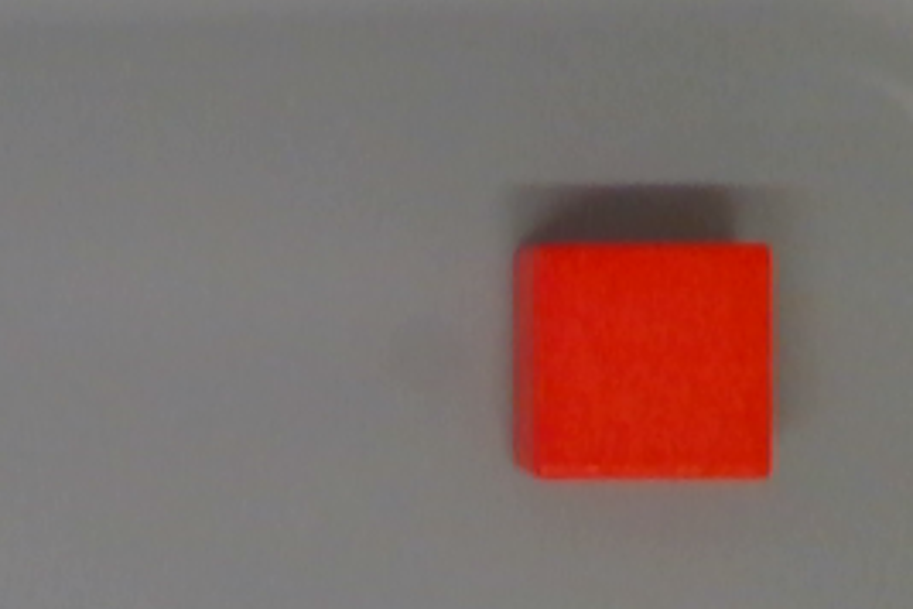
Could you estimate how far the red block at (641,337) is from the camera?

39.4 cm

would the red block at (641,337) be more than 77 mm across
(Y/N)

N

